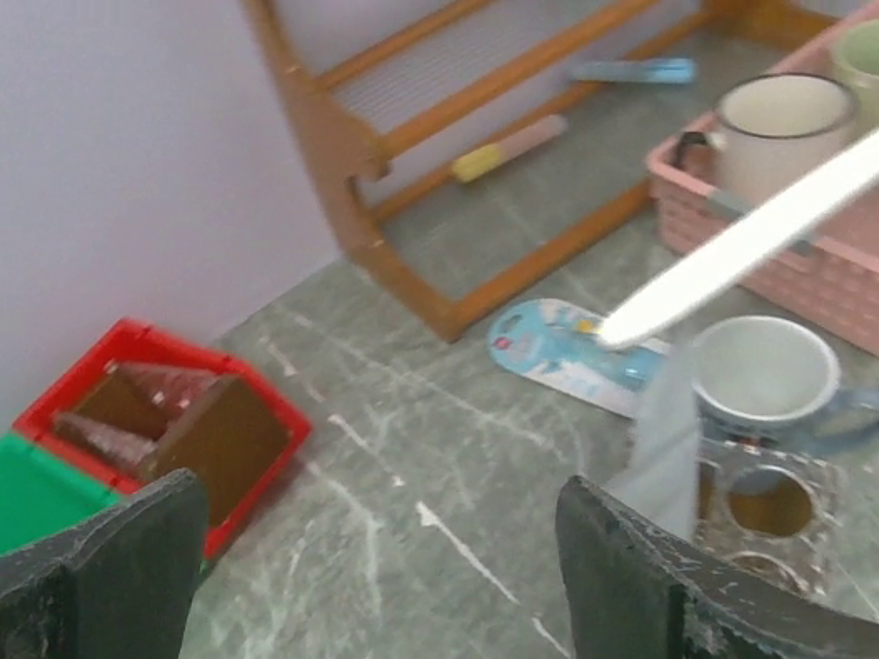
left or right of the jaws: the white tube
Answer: right
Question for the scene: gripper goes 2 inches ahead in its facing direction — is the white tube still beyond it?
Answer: yes
